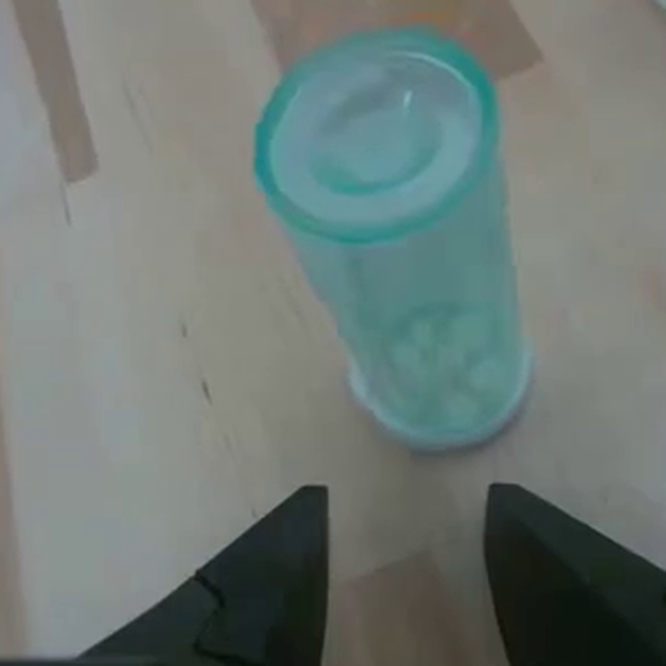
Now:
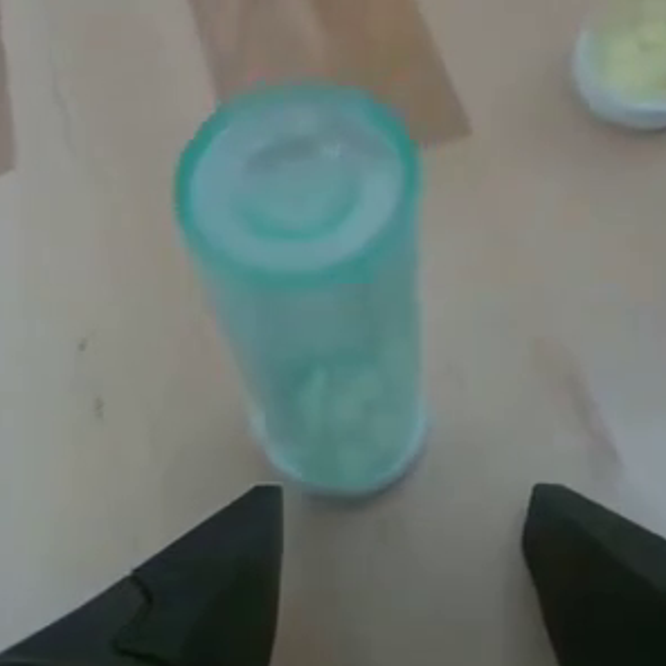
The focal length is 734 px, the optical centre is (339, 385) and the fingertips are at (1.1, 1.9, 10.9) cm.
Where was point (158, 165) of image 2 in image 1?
[234, 142]
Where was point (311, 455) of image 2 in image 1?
[416, 410]
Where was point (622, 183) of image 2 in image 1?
out of view
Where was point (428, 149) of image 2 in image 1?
[502, 81]
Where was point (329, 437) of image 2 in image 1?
[432, 390]
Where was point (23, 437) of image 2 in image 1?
[139, 425]
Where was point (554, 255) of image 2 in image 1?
[648, 174]
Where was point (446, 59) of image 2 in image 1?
out of view
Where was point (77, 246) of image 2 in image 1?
[165, 236]
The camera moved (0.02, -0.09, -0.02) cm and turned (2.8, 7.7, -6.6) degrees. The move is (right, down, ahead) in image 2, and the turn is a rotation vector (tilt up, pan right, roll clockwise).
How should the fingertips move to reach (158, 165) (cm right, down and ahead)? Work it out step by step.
Match in image 1: (234, 142)
Lens distortion: small
With the camera's turn undone = (234, 142) rotated by (-2.8, -7.7, 6.6) degrees = (161, 159)
Parallax in y = 159 - 165 = -6 px, too small to triangulate
Estimated depth ≈ 14.6 cm
Right of the camera = (x - centre x) * depth / focal length = (158 - 339) * 14.6 / 734 = -3.6 cm
Down from the camera = (y - centre y) * depth / focal length = (165 - 385) * 14.6 / 734 = -4.4 cm
Offset = (right, down, depth) - fingertips = (-3.6, -4.4, 14.6) - (1.1, 1.9, 10.9) = (-4.7, -6.3, 3.7) cm
Between the fingers? no
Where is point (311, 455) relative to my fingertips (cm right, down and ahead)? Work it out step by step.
Match in image 1: (416, 410)
Lens distortion: small
With the camera's turn undone = (416, 410) rotated by (-2.8, -7.7, 6.6) degrees = (312, 449)
Parallax in y = 449 - 455 = -6 px, too small to triangulate
Estimated depth ≈ 10.4 cm
Right of the camera = (x - centre x) * depth / focal length = (311 - 339) * 10.4 / 734 = -0.4 cm
Down from the camera = (y - centre y) * depth / focal length = (455 - 385) * 10.4 / 734 = 1.0 cm
Offset = (right, down, depth) - fingertips = (-0.4, 1.0, 10.4) - (1.1, 1.9, 10.9) = (-1.5, -0.9, -0.5) cm
Between the fingers? yes
